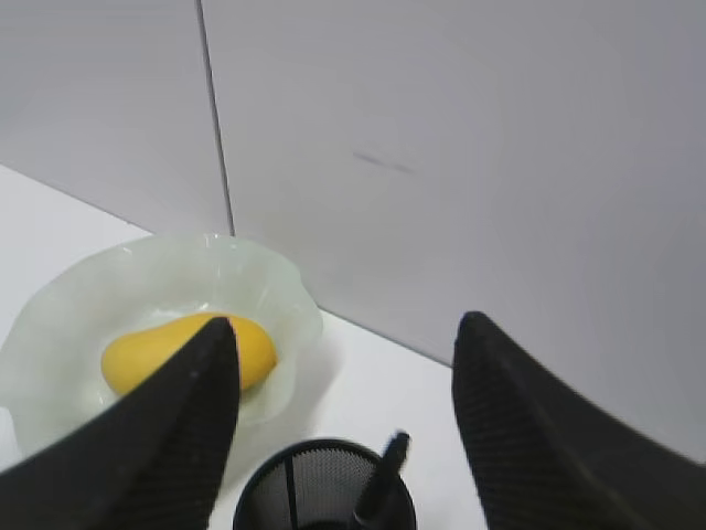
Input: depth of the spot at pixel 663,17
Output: About 22.6 centimeters.
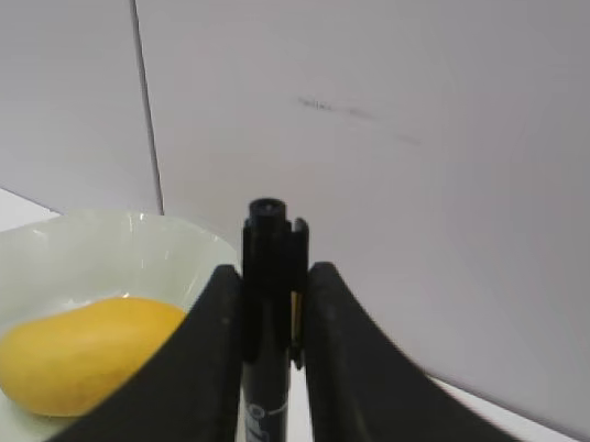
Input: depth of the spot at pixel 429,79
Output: About 25.5 centimeters.
